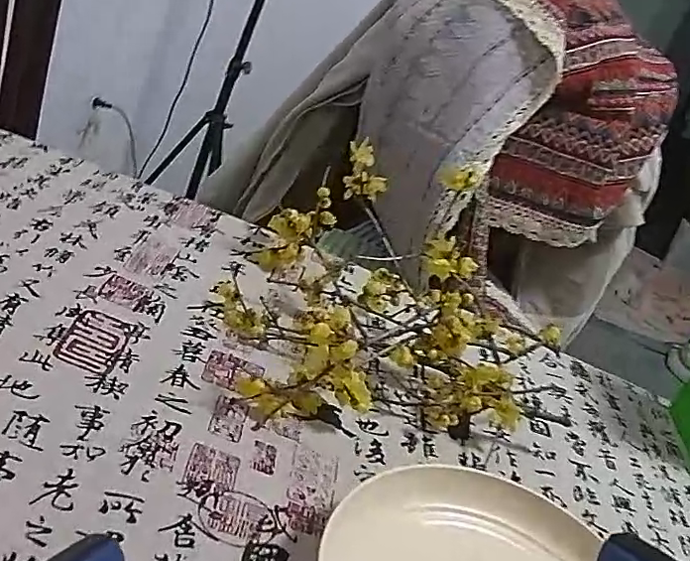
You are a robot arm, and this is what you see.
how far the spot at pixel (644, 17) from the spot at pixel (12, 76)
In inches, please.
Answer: about 63.5 in
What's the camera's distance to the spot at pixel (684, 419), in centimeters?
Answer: about 61.9 cm
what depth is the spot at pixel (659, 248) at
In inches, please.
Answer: about 144.1 in
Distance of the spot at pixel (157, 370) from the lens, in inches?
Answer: about 16.5 in
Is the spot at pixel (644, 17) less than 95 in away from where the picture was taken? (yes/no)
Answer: yes
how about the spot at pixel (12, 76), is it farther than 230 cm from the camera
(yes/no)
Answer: no
